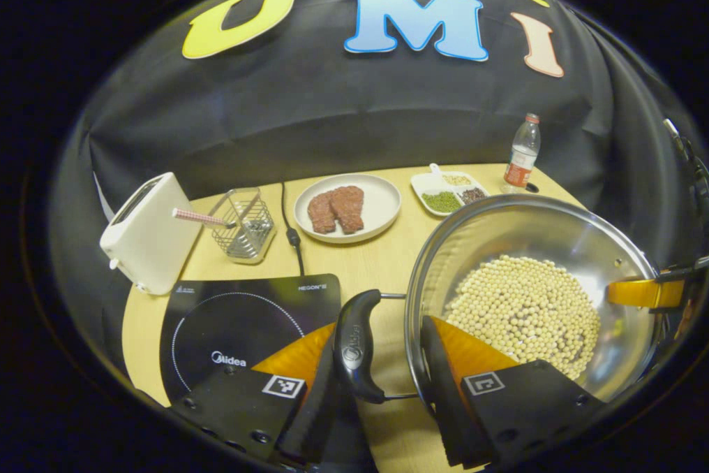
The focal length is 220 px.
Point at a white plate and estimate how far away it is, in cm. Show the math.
Position in the image: (382, 202)
Edge pixels: (294, 212), (400, 204)
Apparent span = sqrt((400 - 294)^2 + (212 - 204)^2) = 106 px
True span: about 22.2 cm
Distance = focal length * true span / apparent span = 220 * 22.2 / 106 = 46.1 cm
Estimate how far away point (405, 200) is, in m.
0.48
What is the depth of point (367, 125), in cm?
49.4
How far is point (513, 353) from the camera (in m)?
0.14
